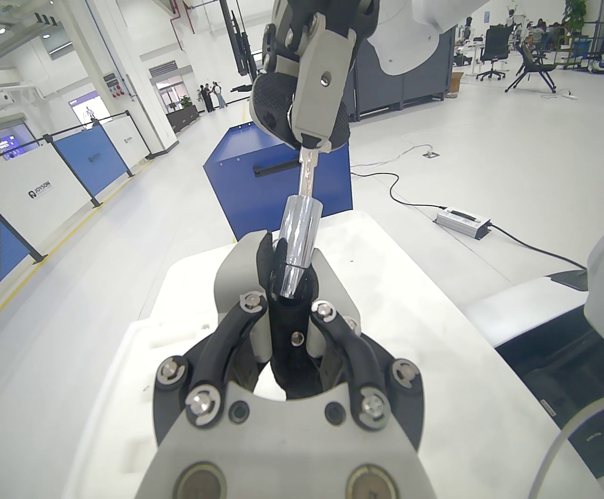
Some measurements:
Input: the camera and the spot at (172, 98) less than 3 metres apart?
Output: nope
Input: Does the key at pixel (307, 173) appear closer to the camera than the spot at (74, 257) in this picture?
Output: yep
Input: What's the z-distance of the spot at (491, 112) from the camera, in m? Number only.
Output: 2.83
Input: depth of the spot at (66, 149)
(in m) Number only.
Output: 3.22
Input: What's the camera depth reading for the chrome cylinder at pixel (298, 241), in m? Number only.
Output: 0.11
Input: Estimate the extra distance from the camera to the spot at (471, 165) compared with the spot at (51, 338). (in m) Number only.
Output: 0.49
